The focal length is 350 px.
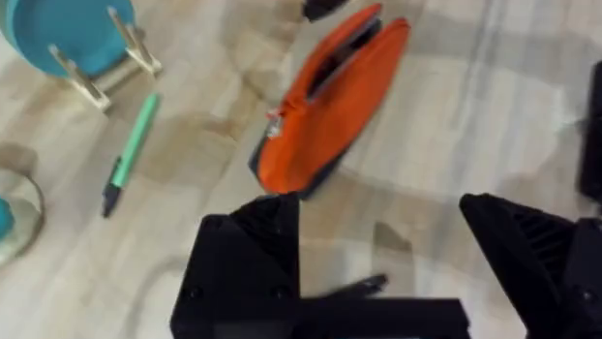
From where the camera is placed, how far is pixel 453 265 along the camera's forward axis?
36.8 centimetres

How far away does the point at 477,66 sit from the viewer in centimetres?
45.9

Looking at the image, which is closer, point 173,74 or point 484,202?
point 484,202

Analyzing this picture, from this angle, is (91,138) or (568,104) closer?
(91,138)

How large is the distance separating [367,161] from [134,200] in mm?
250

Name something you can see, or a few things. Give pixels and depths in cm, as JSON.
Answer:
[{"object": "bag", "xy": [326, 104], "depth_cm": 32.1}]

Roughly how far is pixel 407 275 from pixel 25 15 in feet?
1.408

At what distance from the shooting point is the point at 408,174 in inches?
15.65

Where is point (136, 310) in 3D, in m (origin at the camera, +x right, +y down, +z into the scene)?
(-0.151, 0.130, 0.322)

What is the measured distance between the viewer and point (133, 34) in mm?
357

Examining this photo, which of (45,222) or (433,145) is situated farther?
(433,145)

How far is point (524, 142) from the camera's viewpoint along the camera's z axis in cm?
42.8

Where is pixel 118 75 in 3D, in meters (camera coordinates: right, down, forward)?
(-0.203, -0.105, 0.394)

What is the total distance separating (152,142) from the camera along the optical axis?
1.242ft

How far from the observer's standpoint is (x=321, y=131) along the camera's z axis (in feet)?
1.075

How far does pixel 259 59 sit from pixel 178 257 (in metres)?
0.245

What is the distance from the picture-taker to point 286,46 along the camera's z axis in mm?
439

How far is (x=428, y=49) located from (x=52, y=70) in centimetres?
43.1
